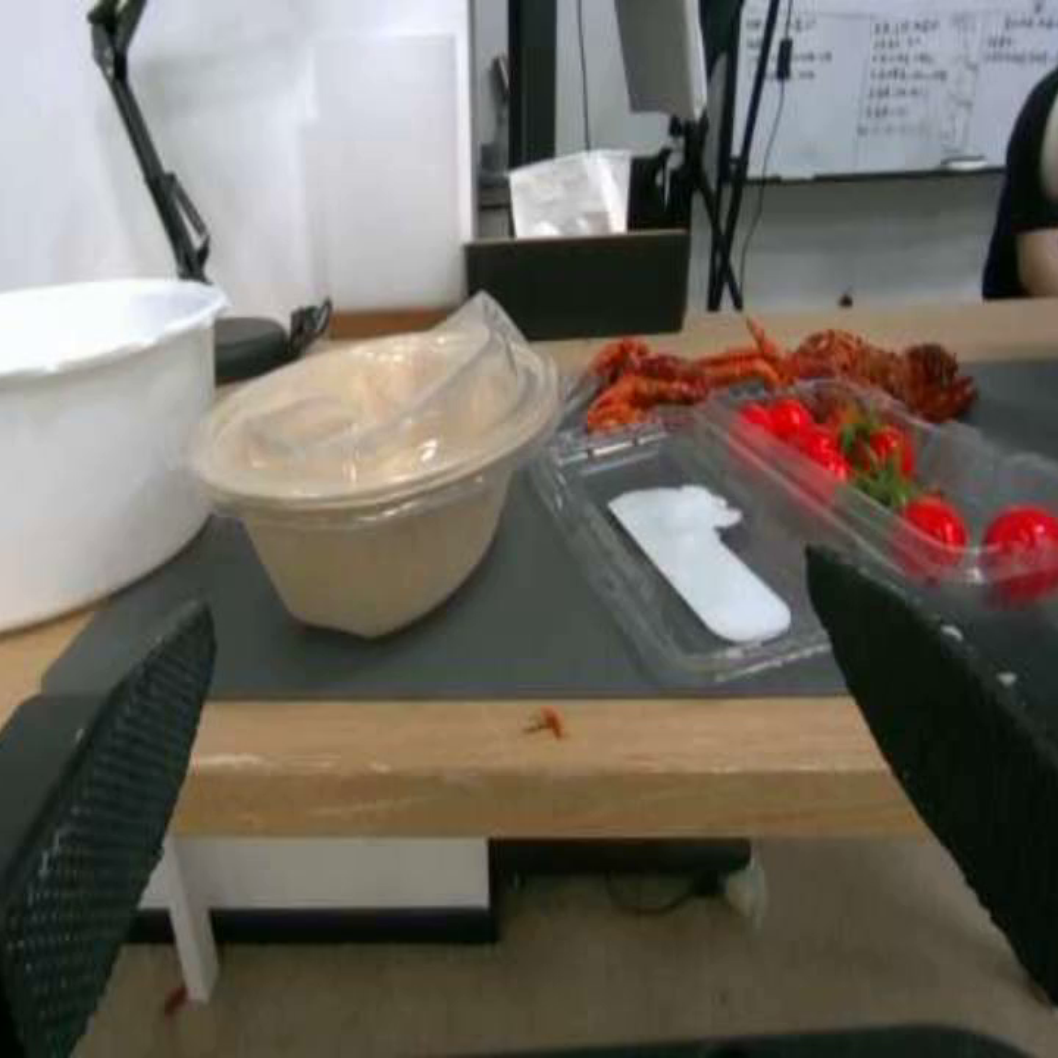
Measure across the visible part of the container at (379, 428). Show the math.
True size ≈ 13.4 cm
Edges: (327, 353), (475, 566)
Size in pixels = √((475 − 327)² + (566 − 353)²) = 259 px
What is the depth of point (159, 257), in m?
0.862
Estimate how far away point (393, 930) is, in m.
1.170
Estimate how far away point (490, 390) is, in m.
0.312
